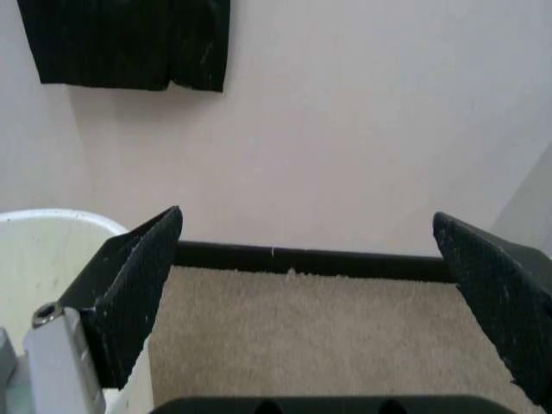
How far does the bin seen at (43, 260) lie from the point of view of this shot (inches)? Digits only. 11.6
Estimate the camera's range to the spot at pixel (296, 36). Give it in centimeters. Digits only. 48.6
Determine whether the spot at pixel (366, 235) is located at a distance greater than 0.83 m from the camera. no
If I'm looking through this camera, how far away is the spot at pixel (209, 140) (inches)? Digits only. 21.9
